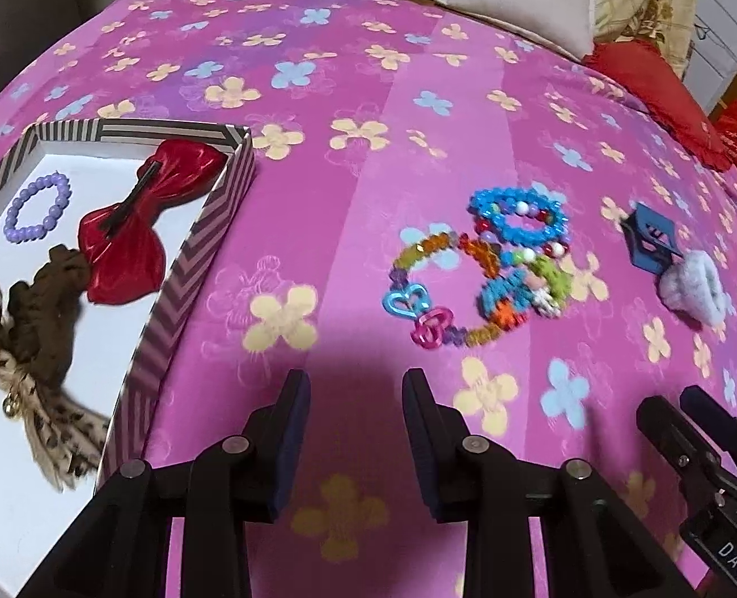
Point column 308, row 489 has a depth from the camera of 13.2 cm.
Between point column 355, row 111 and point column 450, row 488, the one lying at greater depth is point column 355, row 111.
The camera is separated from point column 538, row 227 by 22.1 cm.
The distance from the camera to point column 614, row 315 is 19.9 cm.
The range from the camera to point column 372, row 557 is 12.1 cm.
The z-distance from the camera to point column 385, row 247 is 19.2 cm.
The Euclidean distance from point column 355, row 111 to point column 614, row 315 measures 24.7 cm.
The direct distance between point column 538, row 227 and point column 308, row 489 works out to 21.5 cm.
